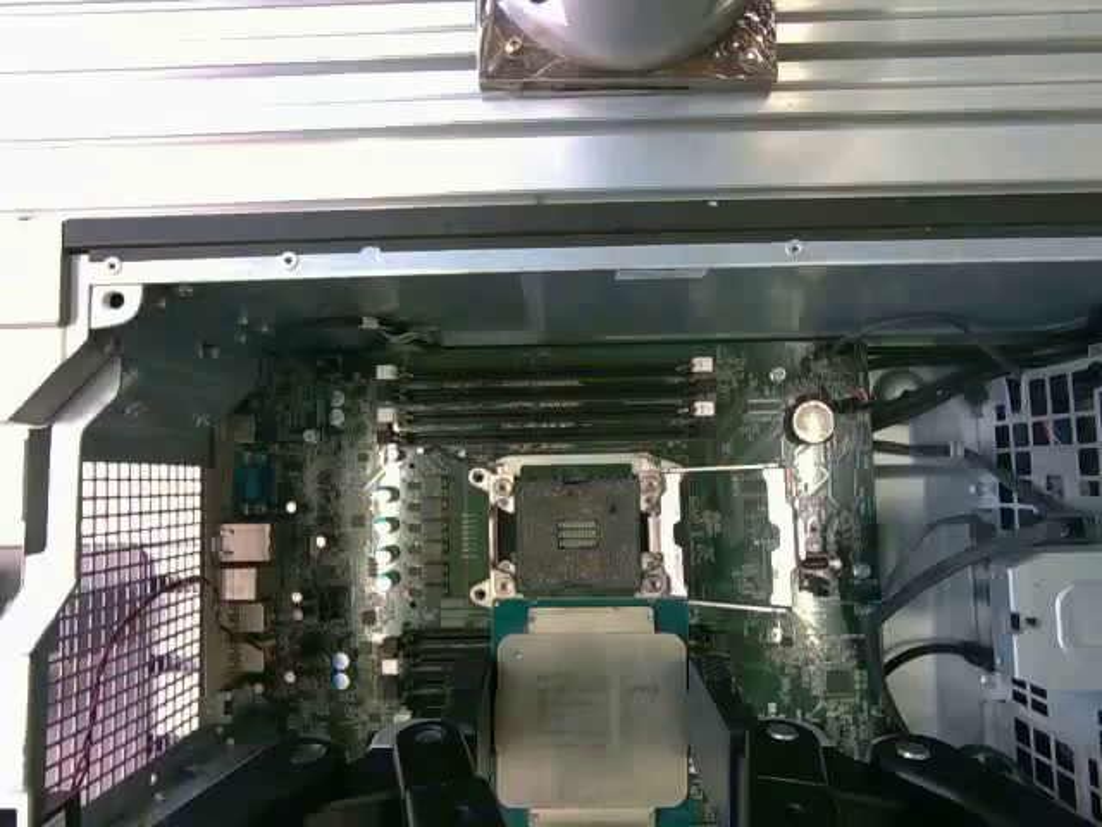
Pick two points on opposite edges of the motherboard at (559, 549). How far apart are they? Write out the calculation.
Actual span ≈ 28.2 cm
Endpoints: (271, 549), (872, 549)
Apparent span = 872 - 271 = 601 px
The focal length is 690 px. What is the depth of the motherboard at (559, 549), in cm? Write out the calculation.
Distance from the camera = focal length × actual span / apparent span = 690 × 28.2 / 601 = 32.4 cm
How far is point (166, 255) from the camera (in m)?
0.19
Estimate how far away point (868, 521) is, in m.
0.32
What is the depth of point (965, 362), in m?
0.34
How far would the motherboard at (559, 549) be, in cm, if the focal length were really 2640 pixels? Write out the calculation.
Distance from the camera = focal length × actual span / apparent span = 2640 × 28.2 / 601 = 123.9 cm
